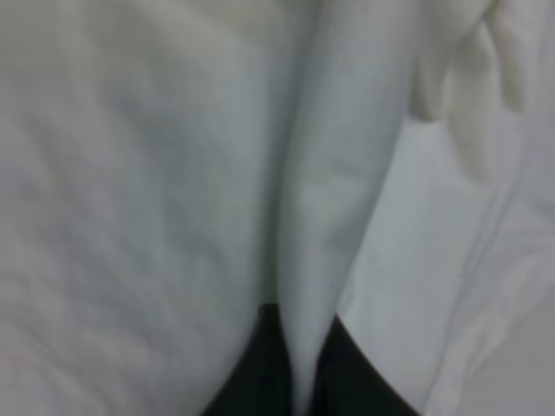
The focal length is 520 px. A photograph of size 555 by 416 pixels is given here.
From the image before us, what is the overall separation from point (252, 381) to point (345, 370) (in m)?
0.016

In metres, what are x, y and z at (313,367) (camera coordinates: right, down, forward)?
(0.007, 0.027, 0.092)

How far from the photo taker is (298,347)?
0.097 metres

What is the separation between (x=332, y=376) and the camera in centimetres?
8.6

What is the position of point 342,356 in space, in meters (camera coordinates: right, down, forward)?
(0.012, 0.026, 0.092)

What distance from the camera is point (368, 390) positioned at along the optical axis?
0.271ft

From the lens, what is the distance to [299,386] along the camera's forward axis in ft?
0.311

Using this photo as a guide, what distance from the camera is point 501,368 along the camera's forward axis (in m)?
0.219

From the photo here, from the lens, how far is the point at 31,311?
15.9 cm

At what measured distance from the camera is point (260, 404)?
0.079 meters

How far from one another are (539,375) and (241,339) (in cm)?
13.9

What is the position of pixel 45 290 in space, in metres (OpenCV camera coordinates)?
(-0.070, 0.024, 0.159)

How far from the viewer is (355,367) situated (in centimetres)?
8.9

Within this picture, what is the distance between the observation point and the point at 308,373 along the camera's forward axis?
9.6cm

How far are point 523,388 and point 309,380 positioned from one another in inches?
6.61
